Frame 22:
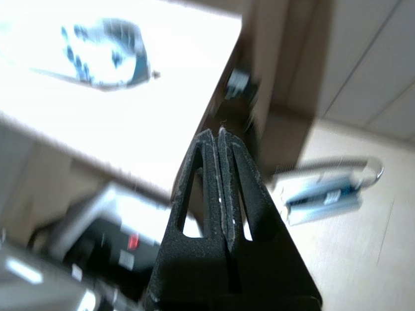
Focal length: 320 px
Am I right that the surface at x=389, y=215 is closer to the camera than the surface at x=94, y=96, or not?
No
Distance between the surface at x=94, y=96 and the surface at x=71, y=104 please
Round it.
That's roughly 3 centimeters.
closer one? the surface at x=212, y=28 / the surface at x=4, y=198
The surface at x=212, y=28 is nearer.
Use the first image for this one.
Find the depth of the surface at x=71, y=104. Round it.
About 38 centimeters from the camera.
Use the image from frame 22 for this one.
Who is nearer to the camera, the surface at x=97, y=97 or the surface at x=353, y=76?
The closer one is the surface at x=97, y=97.
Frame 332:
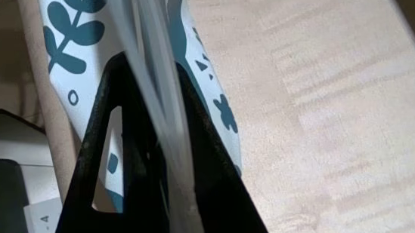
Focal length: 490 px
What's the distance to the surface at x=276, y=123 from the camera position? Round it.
That's 27 centimeters.
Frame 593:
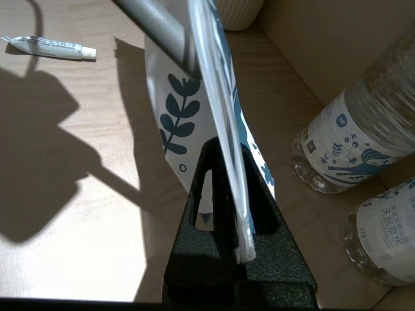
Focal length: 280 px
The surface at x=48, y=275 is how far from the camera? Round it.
It's about 16 centimeters away.
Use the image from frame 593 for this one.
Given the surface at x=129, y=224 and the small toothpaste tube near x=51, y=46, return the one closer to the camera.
The surface at x=129, y=224.
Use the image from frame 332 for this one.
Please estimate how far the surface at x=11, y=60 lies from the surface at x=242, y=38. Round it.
Looks like 86 centimeters.
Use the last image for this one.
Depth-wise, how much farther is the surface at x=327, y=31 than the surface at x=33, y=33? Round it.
The surface at x=327, y=31 is 5 centimeters farther back.
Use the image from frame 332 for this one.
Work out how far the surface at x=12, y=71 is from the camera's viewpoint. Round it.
Roughly 101 centimeters from the viewpoint.
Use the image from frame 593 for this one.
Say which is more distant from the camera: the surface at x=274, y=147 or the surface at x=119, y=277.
The surface at x=274, y=147 lies farther out.
